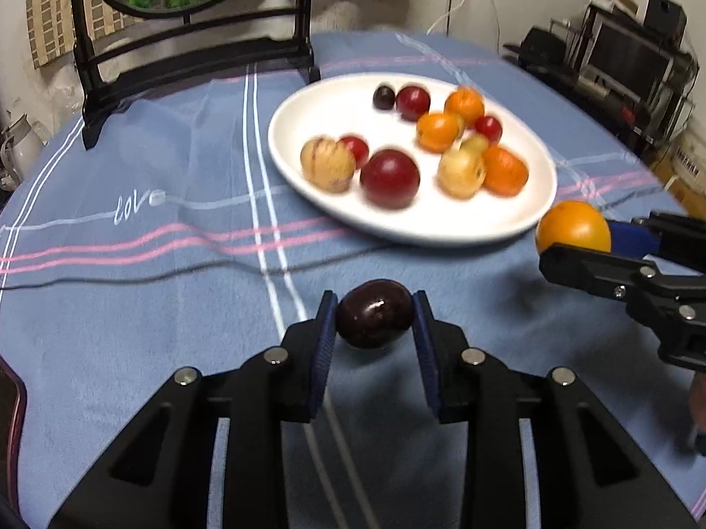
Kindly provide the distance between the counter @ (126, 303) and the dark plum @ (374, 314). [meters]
0.170 meters

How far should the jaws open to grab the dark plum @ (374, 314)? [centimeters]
3.1 centimeters

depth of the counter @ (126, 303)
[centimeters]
14.5 centimeters

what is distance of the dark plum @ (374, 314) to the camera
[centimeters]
10.2 centimeters

